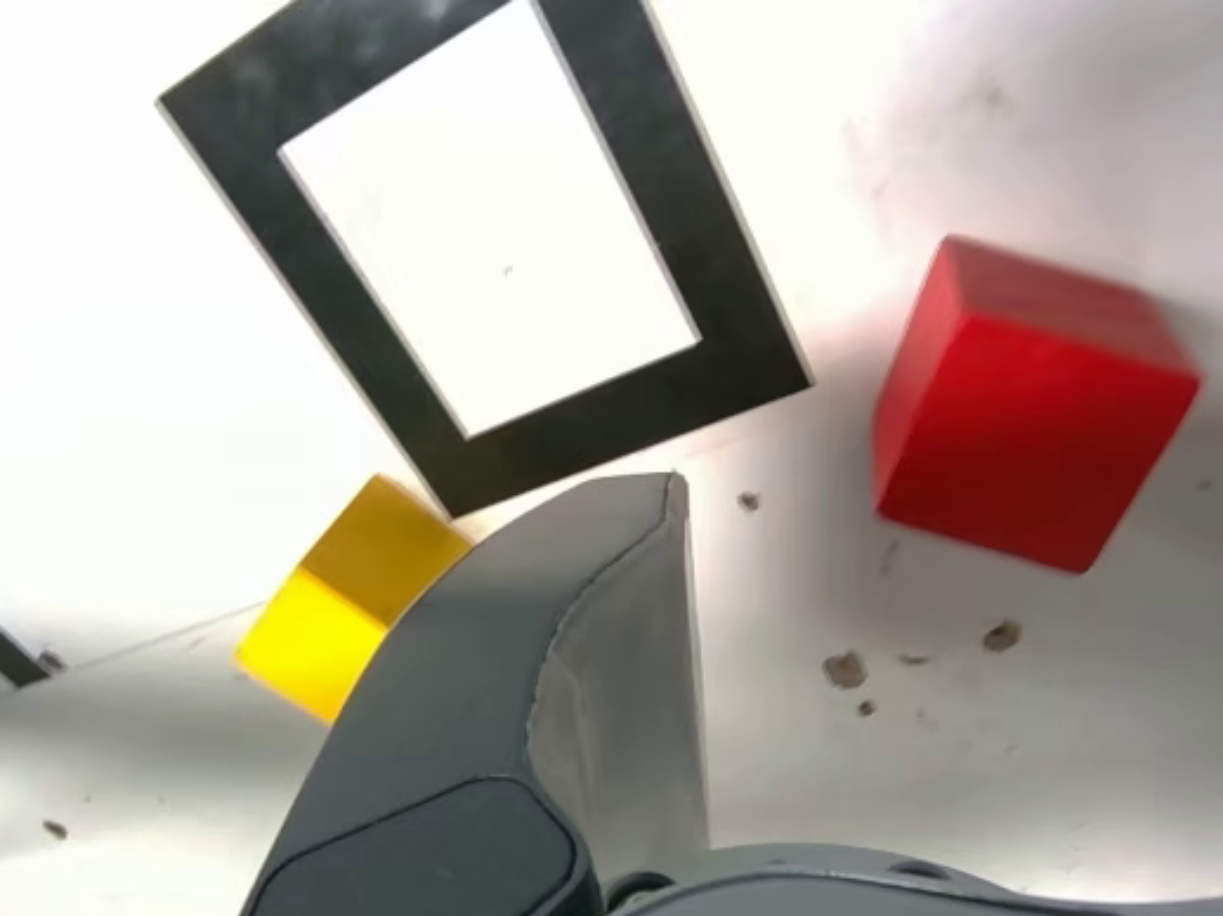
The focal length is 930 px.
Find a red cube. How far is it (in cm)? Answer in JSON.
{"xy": [1042, 383], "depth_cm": 14.5}
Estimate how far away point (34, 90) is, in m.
0.186
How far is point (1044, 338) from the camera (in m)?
0.141
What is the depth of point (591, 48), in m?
0.164
